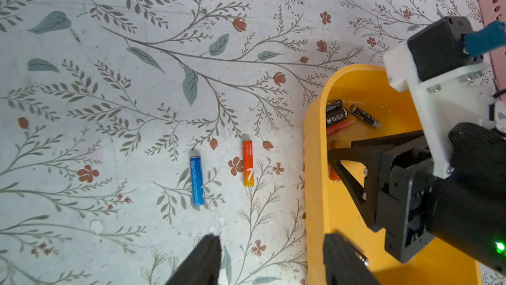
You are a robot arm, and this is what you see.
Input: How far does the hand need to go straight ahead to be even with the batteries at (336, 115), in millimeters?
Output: 165 millimeters
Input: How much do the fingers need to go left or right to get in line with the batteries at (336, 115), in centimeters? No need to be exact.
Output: 7 centimeters to the right
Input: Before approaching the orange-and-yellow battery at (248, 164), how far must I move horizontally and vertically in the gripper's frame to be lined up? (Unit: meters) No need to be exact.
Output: 0.03 meters to the left; 0.04 meters down
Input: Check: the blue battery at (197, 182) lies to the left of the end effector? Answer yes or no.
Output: yes
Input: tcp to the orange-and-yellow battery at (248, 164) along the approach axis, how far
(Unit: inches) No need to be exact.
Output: 4 inches
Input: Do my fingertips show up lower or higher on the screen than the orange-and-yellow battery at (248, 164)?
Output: lower
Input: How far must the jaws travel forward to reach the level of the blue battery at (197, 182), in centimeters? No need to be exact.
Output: 9 centimeters
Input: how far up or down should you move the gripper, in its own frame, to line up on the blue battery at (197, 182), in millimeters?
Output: 46 millimeters down
